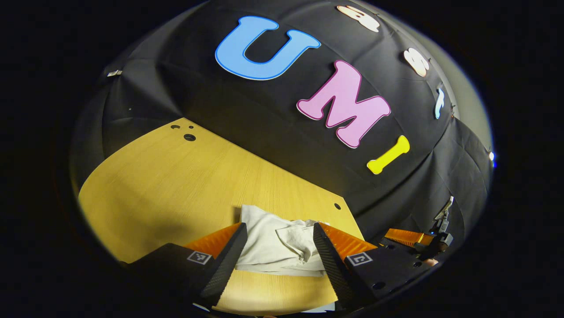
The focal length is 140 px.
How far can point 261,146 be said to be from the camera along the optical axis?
0.656 m

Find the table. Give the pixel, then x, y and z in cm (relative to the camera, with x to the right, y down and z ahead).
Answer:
[167,185], at (-30.3, 7.3, 27.8)

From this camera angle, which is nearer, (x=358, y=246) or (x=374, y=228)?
(x=358, y=246)

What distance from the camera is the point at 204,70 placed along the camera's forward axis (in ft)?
1.275

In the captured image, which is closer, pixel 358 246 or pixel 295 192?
pixel 358 246

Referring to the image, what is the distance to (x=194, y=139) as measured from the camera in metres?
0.513

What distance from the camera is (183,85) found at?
0.431m

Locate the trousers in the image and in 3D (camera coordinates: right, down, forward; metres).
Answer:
(272, 245), at (-0.019, 0.212, 0.261)

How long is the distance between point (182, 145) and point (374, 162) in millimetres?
904

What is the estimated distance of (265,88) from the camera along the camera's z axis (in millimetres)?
449

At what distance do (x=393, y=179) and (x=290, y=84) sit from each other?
0.878 m

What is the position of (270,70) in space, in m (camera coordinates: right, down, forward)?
(-0.039, -0.353, 0.395)

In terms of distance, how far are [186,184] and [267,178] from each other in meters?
0.348

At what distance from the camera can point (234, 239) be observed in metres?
0.099

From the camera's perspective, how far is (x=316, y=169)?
2.330ft

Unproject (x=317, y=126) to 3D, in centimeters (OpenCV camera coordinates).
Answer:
(14.7, -15.6, 54.2)

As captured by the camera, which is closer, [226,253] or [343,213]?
[226,253]

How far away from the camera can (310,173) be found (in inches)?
28.90

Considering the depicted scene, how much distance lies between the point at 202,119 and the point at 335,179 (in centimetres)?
78.7
